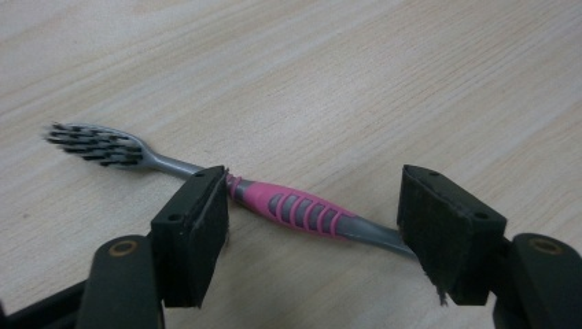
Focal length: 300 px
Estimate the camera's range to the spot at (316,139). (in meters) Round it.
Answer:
Maybe 0.12 meters.
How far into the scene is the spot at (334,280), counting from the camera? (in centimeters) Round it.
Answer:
About 11 centimeters from the camera.
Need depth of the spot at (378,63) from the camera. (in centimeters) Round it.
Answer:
13 centimeters or so.
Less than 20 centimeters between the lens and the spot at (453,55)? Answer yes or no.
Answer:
Yes
